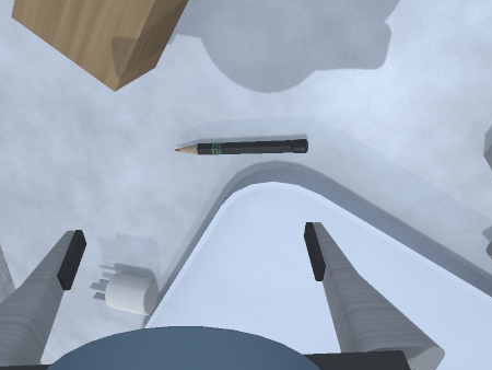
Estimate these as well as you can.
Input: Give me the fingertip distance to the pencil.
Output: 0.107 m.
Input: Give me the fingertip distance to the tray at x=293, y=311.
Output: 0.199 m.
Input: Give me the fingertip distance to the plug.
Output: 0.216 m.
